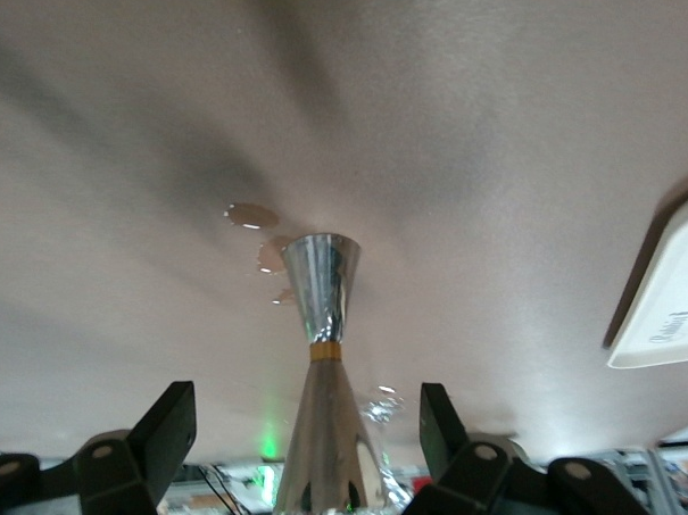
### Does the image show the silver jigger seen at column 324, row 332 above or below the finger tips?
Above.

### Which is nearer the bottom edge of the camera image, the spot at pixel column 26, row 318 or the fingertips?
The fingertips.

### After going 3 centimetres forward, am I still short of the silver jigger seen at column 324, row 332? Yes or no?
Yes.

